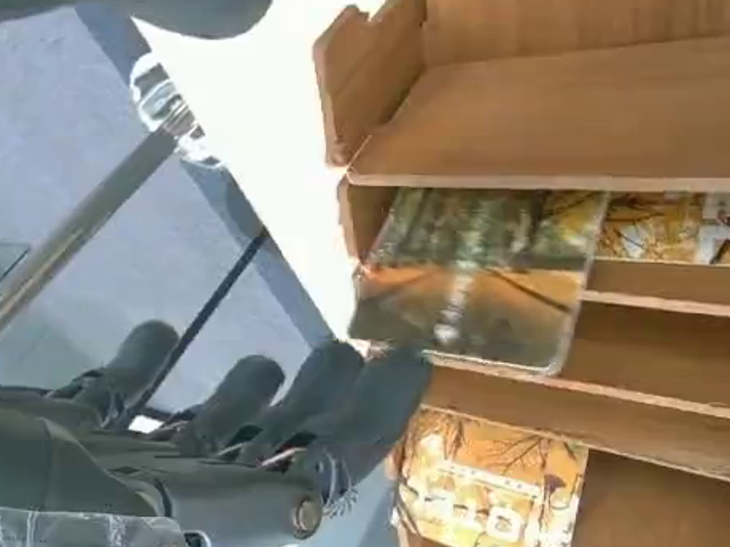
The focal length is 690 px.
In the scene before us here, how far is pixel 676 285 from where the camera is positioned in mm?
150

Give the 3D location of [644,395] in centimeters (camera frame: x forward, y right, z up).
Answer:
(16.6, 6.3, -2.8)

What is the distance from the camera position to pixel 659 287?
15.1 centimetres

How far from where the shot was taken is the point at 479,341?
158 millimetres

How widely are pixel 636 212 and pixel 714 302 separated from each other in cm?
2.7

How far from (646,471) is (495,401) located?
1.83 inches

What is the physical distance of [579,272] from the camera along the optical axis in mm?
156

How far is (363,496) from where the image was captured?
1.382 m

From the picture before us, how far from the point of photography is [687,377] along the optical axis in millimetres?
165

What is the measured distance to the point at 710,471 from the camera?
0.568 feet

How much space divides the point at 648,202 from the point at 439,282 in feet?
0.157

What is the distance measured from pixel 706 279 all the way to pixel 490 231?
1.79 inches

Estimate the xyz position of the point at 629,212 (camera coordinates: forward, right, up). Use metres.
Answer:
(0.162, 0.058, 0.013)

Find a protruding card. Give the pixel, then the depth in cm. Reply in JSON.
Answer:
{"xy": [474, 274], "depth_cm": 16.5}

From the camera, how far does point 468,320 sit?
16.1 centimetres
